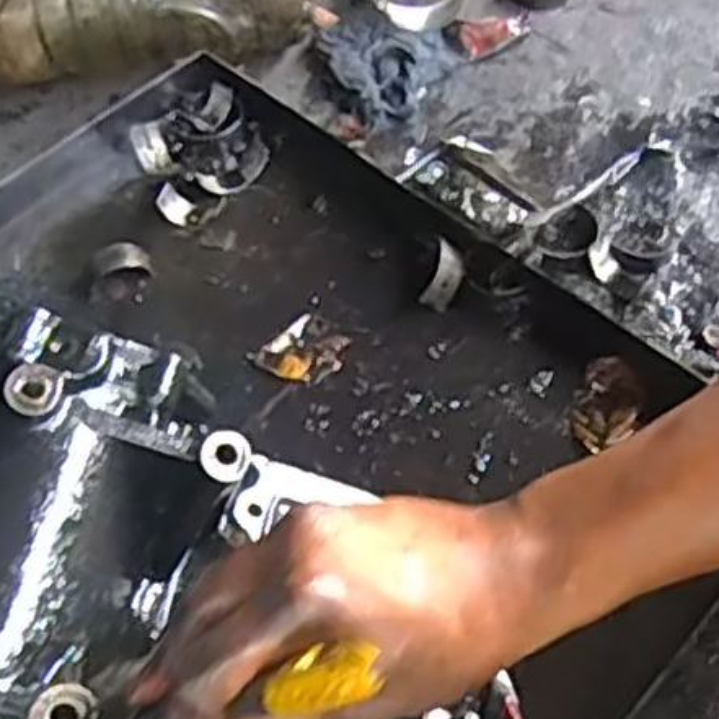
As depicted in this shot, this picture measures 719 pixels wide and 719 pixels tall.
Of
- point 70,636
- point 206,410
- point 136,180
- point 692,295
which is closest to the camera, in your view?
point 70,636

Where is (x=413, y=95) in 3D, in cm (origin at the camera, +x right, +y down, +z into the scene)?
(5.5, -26.8, 105.6)

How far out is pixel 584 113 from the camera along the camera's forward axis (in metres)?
1.051

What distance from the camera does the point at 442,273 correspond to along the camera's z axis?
0.896 m

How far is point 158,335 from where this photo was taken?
0.914 meters

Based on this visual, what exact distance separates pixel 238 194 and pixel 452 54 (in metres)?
0.288

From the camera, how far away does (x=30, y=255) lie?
3.215 ft

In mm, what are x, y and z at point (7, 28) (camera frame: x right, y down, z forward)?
(-331, -312, 1004)

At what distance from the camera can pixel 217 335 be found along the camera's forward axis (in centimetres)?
90.5

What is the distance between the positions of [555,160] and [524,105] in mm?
82

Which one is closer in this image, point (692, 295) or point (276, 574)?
point (276, 574)

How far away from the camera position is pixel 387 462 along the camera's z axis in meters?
0.829

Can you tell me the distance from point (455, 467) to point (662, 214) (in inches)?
13.34

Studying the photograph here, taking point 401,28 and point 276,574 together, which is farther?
point 401,28

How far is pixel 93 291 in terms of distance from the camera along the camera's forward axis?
934 millimetres

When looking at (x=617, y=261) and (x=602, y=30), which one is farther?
(x=602, y=30)

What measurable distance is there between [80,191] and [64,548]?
2.185 feet

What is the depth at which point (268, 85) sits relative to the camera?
3.573 feet

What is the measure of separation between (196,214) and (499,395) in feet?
1.090

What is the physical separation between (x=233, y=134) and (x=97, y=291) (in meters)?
0.210

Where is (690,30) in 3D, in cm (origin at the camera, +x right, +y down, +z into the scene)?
(36.6, -36.5, 113.2)

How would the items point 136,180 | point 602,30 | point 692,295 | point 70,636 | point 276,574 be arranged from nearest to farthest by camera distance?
point 276,574 → point 70,636 → point 692,295 → point 136,180 → point 602,30

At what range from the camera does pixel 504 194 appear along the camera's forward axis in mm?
956
